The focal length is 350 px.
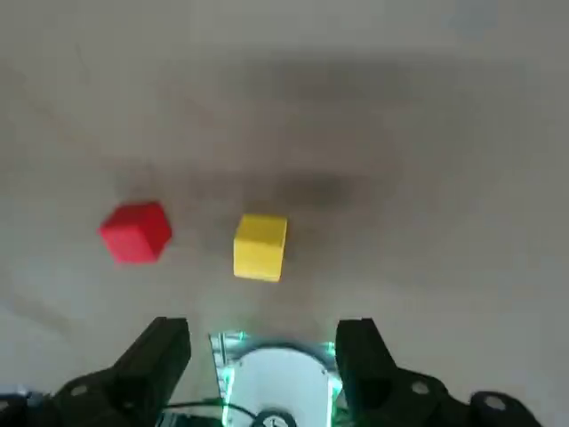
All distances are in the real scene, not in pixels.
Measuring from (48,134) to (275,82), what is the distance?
0.24 metres

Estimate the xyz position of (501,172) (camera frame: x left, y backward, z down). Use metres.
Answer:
(-0.202, -0.321, -0.042)

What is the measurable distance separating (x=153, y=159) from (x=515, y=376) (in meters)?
0.57

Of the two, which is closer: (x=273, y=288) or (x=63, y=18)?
(x=63, y=18)

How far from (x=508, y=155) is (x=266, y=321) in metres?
0.35

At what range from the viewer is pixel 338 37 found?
27.1 centimetres

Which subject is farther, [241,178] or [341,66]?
[241,178]

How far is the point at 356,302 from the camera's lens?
1.443 ft

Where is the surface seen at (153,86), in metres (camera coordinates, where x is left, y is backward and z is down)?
(0.121, -0.308, -0.118)

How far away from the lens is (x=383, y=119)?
305 millimetres

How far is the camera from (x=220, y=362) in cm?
55.1

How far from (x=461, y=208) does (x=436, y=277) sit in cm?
9.7

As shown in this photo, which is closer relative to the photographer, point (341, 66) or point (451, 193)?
point (341, 66)

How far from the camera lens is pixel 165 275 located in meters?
0.45

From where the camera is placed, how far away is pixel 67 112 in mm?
331

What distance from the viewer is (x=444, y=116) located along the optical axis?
298mm

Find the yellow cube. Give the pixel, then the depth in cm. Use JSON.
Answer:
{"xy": [259, 247], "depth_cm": 33.8}

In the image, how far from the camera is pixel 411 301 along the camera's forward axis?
0.43 m
